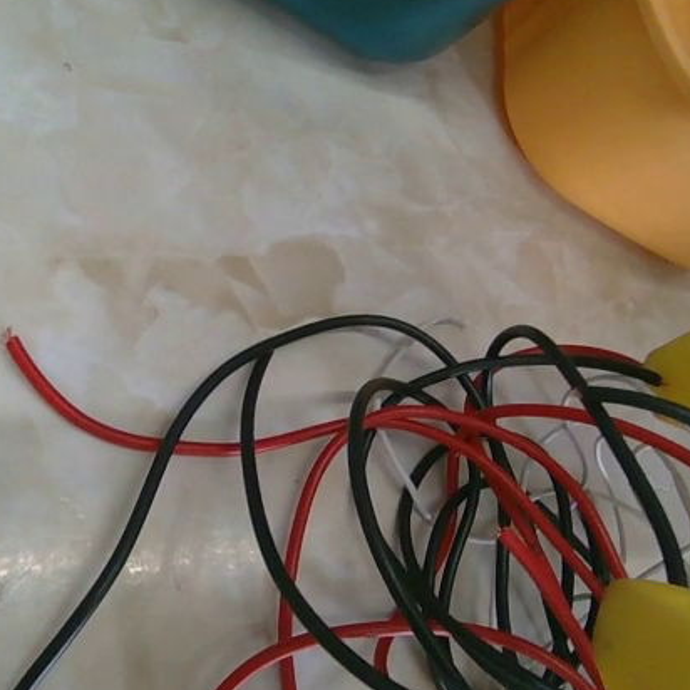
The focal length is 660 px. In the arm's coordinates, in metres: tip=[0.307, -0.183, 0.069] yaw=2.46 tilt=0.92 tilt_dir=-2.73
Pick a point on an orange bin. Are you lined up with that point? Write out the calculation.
Orange bin: pixel (660, 74)
Going straight down, the gripper lands at: (131, 602)
Gap right in the picture ≈ 0.126 m
Gap up in the picture ≈ 0.148 m
Picture right, in the arm's axes = (cos(yaw), sin(yaw)) = (cos(2.46), sin(2.46)) = (-0.777, 0.630)
Picture up, in the arm's axes = (-sin(yaw), cos(yaw)) = (-0.630, -0.777)
Move = gap right × picture right + gap up × picture up = 0.126 × (-0.777, 0.630) + 0.148 × (-0.630, -0.777) = (-0.191, -0.036) m
New position = tip + move = (0.307, -0.183) + (-0.191, -0.036) = (0.116, -0.219) m
Distance to move = √((-0.191)² + (-0.036)²) = 0.194 m
Lined up (within 0.02 m)? 0.194 ≥ 0.02, so no
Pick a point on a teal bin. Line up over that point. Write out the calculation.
Teal bin: pixel (387, 10)
Going straight down, the gripper lands at: (131, 602)
Gap right in the picture ≈ 0.052 m
Gap up in the picture ≈ 0.161 m
Picture right, in the arm's axes = (cos(yaw), sin(yaw)) = (cos(2.46), sin(2.46)) = (-0.777, 0.630)
Picture up, in the arm's axes = (-sin(yaw), cos(yaw)) = (-0.630, -0.777)
Move = gap right × picture right + gap up × picture up = 0.052 × (-0.777, 0.630) + 0.161 × (-0.630, -0.777) = (-0.142, -0.092) m
New position = tip + move = (0.307, -0.183) + (-0.142, -0.092) = (0.165, -0.275) m
Distance to move = √((-0.142)² + (-0.092)²) = 0.169 m
Lined up already (within 0.02 m)? 0.169 ≥ 0.02, so no
